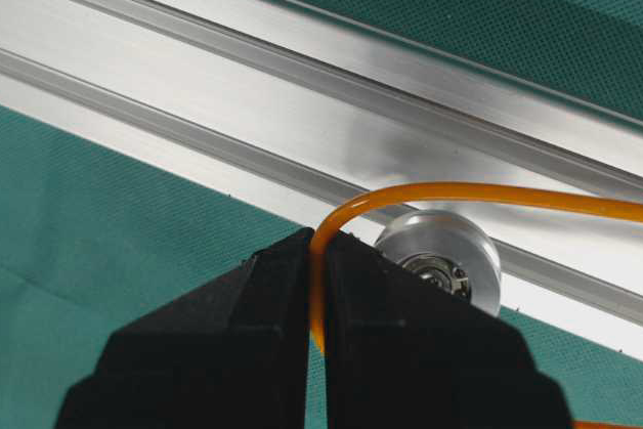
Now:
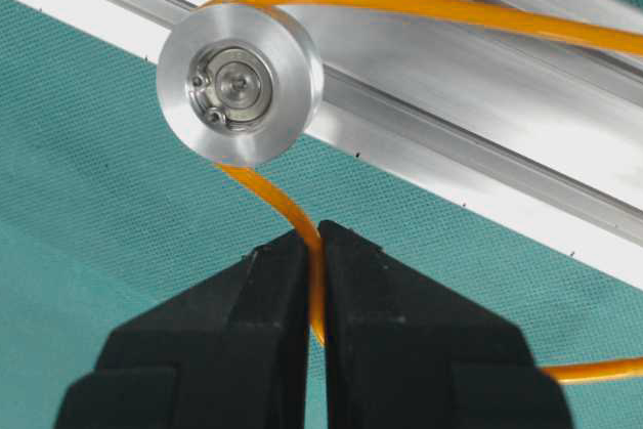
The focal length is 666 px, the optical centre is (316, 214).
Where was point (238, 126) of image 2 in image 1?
hidden
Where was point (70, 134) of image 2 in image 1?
hidden
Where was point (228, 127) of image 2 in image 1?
hidden
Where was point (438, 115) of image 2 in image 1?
[598, 278]
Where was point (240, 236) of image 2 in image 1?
hidden
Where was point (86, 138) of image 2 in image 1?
hidden
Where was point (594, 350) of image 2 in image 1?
out of view
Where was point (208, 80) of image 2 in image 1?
hidden
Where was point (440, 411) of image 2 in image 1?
on the gripper
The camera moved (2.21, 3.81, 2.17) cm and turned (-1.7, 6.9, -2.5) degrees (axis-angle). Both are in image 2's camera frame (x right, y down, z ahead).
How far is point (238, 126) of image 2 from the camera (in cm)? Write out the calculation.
Same point in image 1: hidden, so can't triangulate
Estimated depth: about 13.4 cm
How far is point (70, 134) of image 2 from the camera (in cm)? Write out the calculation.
Same point in image 1: hidden, so can't triangulate
Estimated depth: about 20.6 cm
